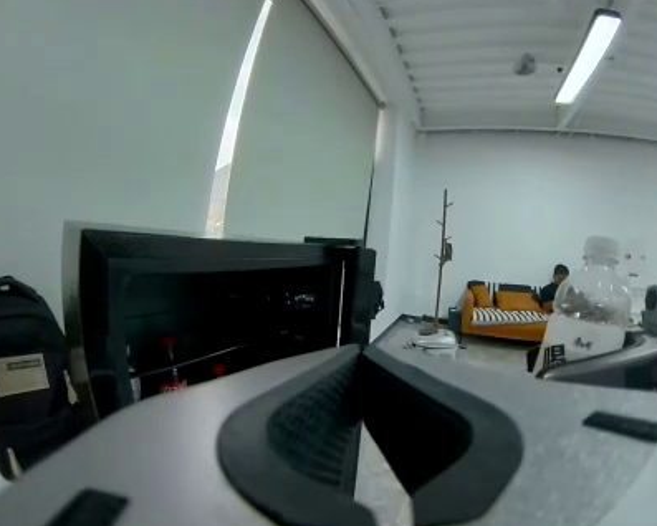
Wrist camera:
1. how much farther is the point at 416,293 compared to the fridge at 214,305
265 centimeters
2. how much farther is the point at 426,331 compared to the point at 480,17
111 centimeters
3. The point at 565,200 is how far from the camera?
229 centimeters
4. Which sits closer to the camera, the point at 548,116 or the point at 282,202, in this frame?
the point at 282,202
